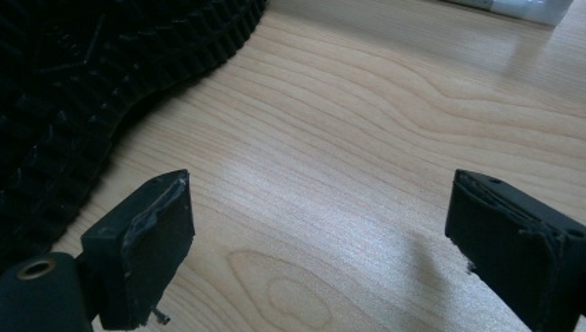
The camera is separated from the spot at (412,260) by 4.4 inches.
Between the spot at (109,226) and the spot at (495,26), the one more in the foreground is the spot at (109,226).
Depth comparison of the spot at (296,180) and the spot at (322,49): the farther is the spot at (322,49).
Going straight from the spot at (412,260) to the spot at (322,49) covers 5.0 inches.
